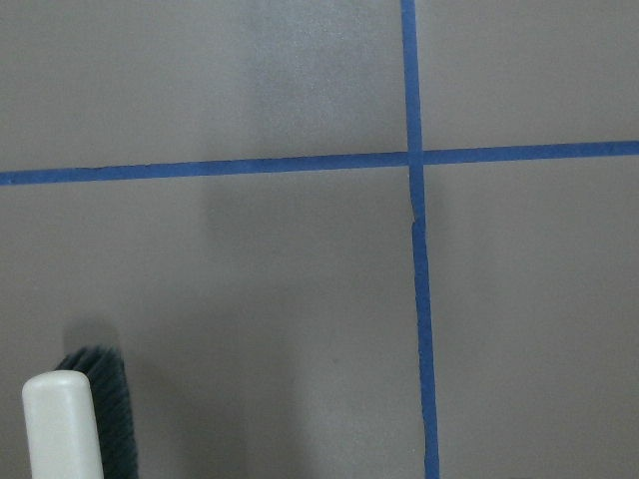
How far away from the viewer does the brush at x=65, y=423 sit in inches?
11 in
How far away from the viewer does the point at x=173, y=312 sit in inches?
13 in
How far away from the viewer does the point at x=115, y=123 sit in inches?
13 in
